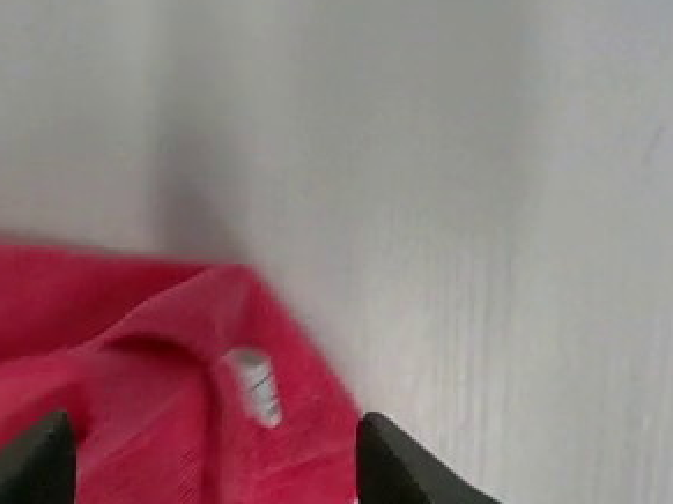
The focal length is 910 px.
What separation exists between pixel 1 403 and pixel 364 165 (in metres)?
0.123

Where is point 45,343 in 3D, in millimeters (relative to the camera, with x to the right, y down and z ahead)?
(-85, 26, 252)

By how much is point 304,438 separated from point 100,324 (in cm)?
6.7

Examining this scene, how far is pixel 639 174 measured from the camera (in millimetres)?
276

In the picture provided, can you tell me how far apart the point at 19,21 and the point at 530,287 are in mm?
168

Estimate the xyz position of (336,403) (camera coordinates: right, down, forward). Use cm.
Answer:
(-0.1, 4.3, 26.1)

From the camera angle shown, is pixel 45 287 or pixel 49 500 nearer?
pixel 49 500

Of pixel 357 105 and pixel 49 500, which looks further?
pixel 357 105

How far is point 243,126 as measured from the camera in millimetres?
265

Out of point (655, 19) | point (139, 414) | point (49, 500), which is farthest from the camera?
point (655, 19)

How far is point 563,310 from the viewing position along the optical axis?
276mm

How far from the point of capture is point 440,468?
0.383 feet

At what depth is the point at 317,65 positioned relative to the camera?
0.266 meters

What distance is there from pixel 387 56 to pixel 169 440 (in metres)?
0.126

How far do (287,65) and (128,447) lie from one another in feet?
0.386

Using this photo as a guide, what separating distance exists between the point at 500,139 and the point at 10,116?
142mm

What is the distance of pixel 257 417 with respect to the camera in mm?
249

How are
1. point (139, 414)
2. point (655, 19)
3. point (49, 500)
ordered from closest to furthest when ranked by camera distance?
point (49, 500) → point (139, 414) → point (655, 19)

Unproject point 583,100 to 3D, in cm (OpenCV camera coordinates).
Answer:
(6.9, -4.3, 27.3)

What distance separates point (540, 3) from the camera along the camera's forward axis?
10.67 inches

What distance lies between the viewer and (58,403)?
0.772 feet

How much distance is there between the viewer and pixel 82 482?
9.59 inches
